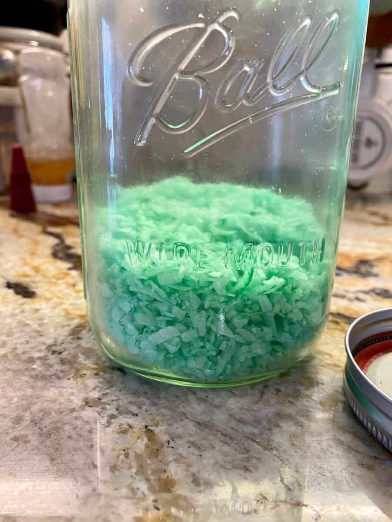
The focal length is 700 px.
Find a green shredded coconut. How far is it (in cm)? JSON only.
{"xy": [210, 279], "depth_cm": 24.4}
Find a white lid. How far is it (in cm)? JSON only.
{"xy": [52, 193], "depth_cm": 52.8}
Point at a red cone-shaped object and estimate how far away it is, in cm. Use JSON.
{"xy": [20, 183], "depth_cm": 48.0}
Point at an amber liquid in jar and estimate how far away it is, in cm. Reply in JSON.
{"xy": [50, 170], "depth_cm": 51.9}
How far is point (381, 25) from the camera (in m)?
0.504
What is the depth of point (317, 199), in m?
0.256
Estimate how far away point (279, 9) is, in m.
0.236
